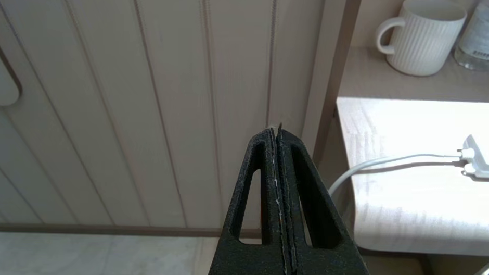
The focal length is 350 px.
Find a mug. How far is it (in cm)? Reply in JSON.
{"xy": [428, 24], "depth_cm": 53.2}
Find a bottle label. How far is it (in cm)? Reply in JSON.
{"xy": [486, 40], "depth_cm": 57.4}
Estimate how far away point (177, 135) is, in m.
0.912
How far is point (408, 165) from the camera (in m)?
0.455
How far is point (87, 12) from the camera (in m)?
0.669
